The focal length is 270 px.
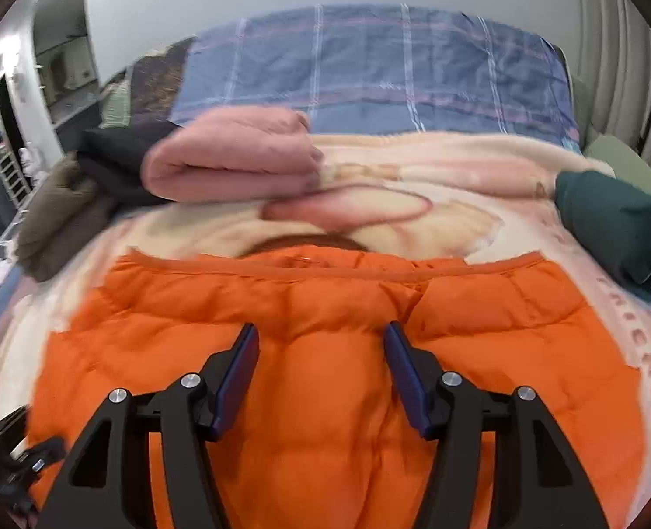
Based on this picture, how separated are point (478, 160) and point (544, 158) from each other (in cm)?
16.9

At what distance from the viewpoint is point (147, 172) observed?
0.270 meters

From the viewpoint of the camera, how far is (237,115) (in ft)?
1.007

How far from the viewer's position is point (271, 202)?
0.313 m

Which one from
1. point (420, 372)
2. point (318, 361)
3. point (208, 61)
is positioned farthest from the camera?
point (208, 61)

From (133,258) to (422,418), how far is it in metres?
0.218

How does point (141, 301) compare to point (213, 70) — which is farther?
point (213, 70)

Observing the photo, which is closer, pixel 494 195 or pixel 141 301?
pixel 141 301

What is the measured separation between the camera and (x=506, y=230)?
0.258 metres

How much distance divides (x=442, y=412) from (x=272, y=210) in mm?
277

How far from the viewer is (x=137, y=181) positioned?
333mm

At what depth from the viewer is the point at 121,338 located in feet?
0.445

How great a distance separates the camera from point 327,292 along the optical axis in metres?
0.134

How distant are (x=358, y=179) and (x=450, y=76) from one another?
2.111 ft

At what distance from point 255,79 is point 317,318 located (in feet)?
3.218

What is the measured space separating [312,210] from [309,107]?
660mm

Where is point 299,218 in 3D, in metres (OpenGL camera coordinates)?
(-0.028, 0.050, -0.286)

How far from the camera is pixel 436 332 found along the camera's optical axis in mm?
136

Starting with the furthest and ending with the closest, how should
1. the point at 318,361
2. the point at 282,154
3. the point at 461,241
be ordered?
the point at 282,154
the point at 461,241
the point at 318,361

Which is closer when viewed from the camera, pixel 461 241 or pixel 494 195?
pixel 461 241

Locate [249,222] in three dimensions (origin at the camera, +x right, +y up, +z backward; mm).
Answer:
(-84, 46, -289)

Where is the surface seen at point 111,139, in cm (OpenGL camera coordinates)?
(-34.9, 20.0, -29.7)

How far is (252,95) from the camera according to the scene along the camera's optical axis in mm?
794
